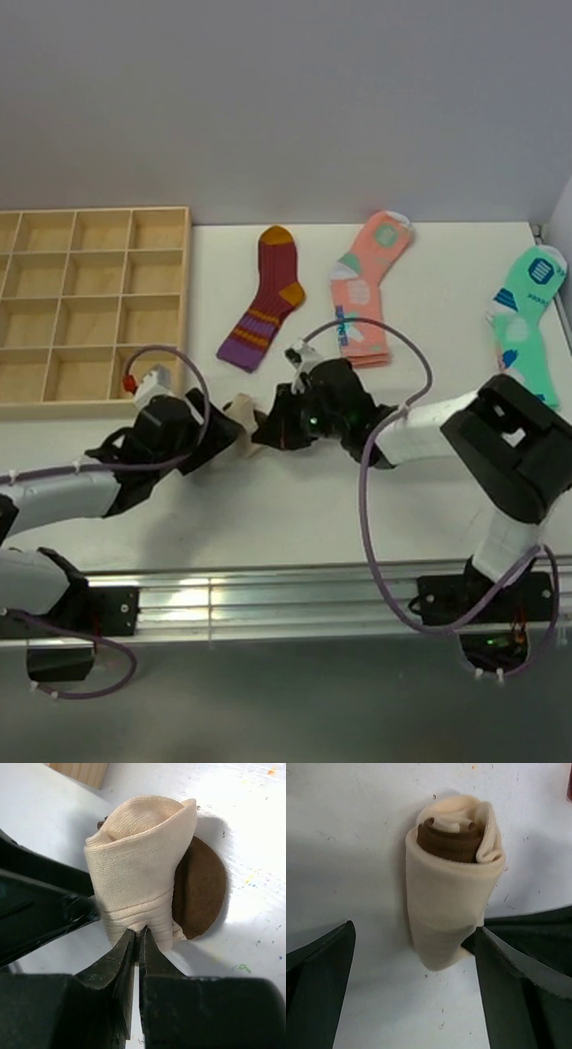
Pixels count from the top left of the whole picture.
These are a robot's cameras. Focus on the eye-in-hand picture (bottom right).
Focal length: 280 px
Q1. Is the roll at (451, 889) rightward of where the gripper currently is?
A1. yes

